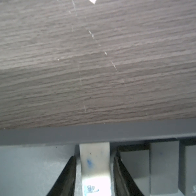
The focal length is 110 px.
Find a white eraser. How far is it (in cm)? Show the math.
Location: (95, 162)
Endpoints: (81, 170), (109, 168)
Apparent size = √((109 - 81)² + (170 - 168)²) = 28 px
Actual size ≈ 2.1 cm
Depth = focal length × actual size / apparent size = 110 × 2.1 / 28 = 8.2 cm
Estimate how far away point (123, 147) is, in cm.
9.3
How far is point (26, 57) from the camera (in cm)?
9.0
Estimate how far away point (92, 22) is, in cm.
8.7
